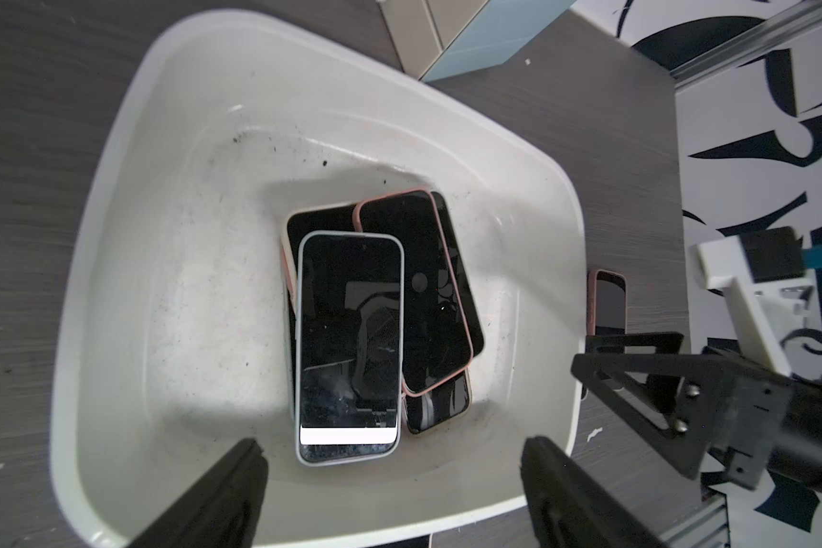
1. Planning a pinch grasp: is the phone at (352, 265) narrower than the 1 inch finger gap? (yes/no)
No
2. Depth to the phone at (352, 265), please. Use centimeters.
22.0
